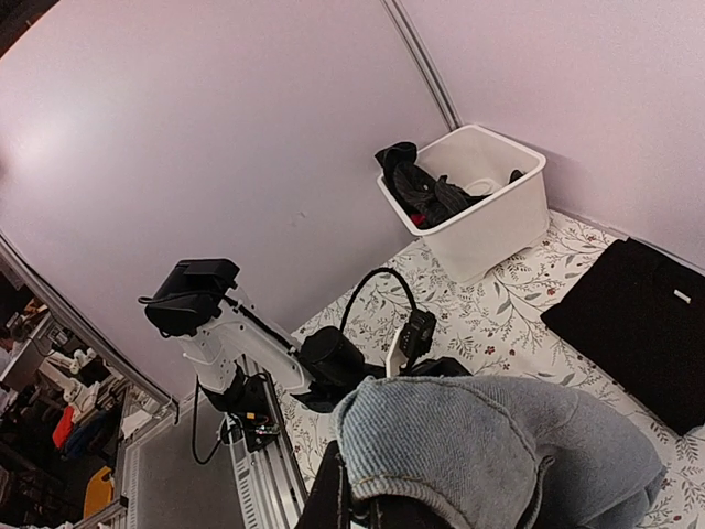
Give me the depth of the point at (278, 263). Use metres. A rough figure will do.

~0.87 m

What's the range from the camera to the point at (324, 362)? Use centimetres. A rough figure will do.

~44 cm

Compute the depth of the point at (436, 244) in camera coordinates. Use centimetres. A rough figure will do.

~63 cm

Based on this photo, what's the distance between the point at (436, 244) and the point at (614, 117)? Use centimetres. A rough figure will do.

~37 cm

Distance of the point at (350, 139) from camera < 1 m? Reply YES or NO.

YES

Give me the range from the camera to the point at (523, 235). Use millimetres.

~652 mm

